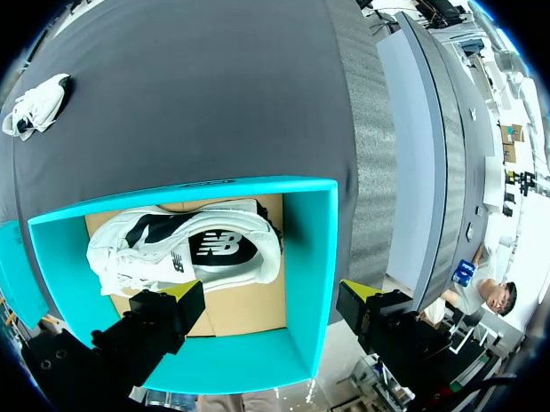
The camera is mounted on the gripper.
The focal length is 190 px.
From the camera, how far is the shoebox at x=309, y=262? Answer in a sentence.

The shoebox at x=309, y=262 has a depth from the camera of 198 millimeters.

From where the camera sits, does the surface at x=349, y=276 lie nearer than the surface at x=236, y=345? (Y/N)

N.

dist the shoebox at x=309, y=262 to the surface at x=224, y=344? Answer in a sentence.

The straight-line distance between the shoebox at x=309, y=262 and the surface at x=224, y=344 is 248 millimeters.

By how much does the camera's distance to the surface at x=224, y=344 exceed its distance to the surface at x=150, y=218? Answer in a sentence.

Behind the surface at x=150, y=218, at a greater camera distance, sits the surface at x=224, y=344, by 81 millimeters.

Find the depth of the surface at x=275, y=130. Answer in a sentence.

Measured from the camera, the surface at x=275, y=130 is 263 millimeters away.

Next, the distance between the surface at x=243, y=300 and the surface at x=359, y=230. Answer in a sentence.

From the surface at x=243, y=300 to the surface at x=359, y=230 it is 248 millimeters.

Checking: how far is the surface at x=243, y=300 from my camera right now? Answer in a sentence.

Seen from the camera, the surface at x=243, y=300 lies at a depth of 291 millimeters.

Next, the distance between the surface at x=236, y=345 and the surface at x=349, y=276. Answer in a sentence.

distance from the surface at x=236, y=345 to the surface at x=349, y=276 is roughly 263 millimeters

